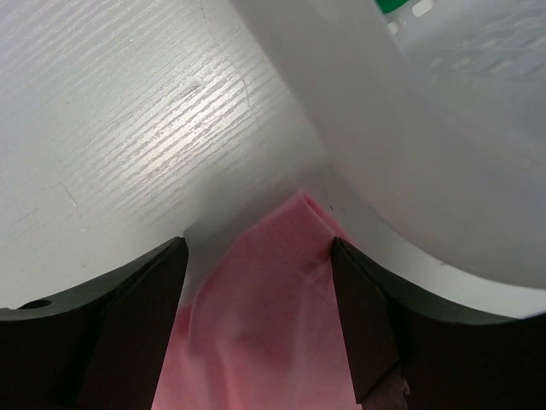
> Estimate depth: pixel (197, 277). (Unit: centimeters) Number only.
15.5
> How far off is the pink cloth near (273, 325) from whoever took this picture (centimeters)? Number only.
15.3
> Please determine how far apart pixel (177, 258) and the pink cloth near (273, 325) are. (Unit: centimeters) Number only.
5.4
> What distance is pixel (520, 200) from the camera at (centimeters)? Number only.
14.9
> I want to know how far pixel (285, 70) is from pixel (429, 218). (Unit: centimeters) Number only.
9.0
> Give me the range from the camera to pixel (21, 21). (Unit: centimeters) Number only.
12.8
